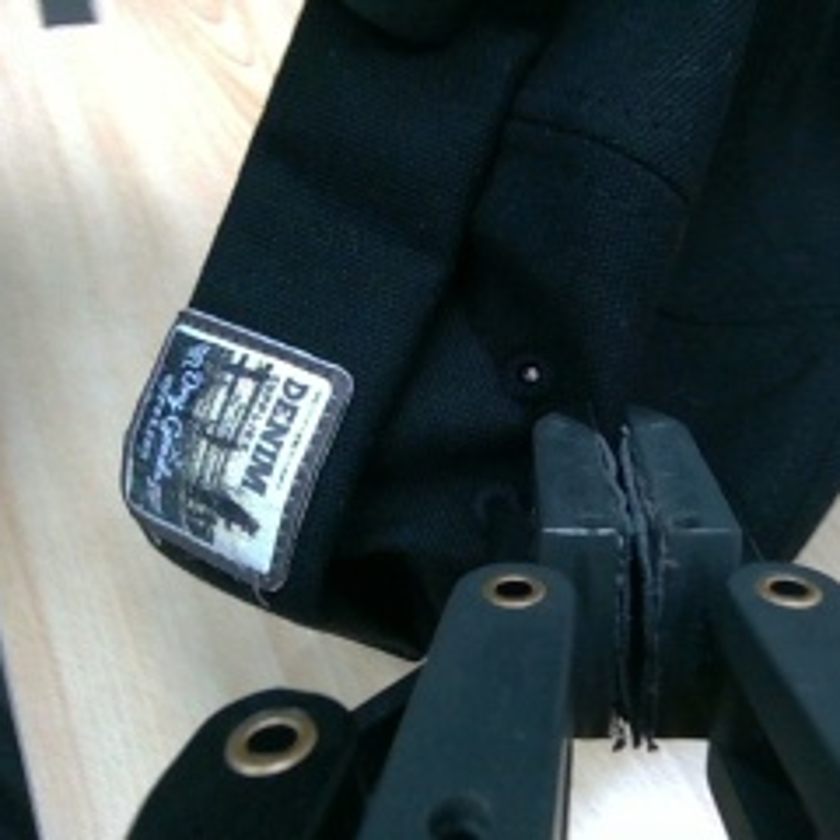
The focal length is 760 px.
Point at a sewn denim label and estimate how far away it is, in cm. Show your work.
Pixel: (232, 442)
Edges: (134, 420), (314, 489)
Apparent size = √((314 − 134)² + (489 − 420)²) = 193 px
Real size ≈ 2.7 cm
Depth = focal length × real size / apparent size = 760 × 2.7 / 193 = 10.6 cm
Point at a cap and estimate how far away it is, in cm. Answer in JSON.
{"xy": [638, 211], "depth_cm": 9.0}
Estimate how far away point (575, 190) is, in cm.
9.0
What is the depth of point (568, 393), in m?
0.10
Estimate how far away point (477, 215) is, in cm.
9.5
